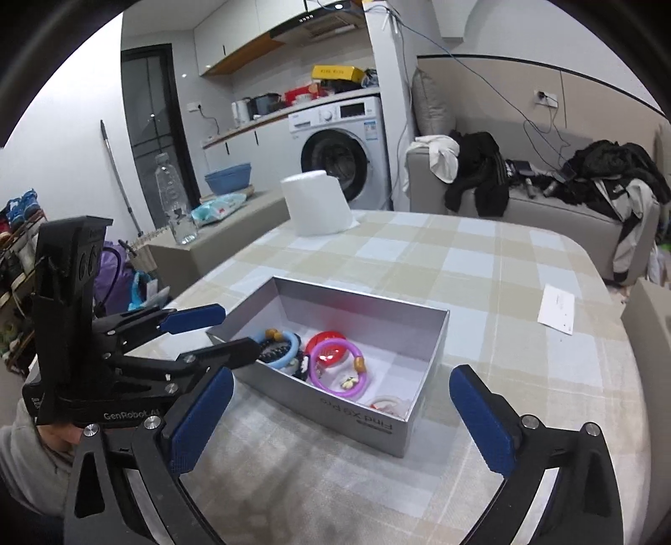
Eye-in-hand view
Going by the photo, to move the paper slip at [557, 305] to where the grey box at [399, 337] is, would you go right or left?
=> Left.
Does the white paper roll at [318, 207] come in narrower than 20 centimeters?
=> Yes.
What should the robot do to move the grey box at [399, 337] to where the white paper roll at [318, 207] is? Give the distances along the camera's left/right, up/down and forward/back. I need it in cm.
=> 9.9 centimeters left, 20.4 centimeters up, 26.3 centimeters forward.
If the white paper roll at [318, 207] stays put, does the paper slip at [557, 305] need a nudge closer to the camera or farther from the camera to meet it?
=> Farther.
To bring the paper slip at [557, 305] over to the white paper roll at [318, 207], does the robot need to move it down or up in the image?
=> Up.
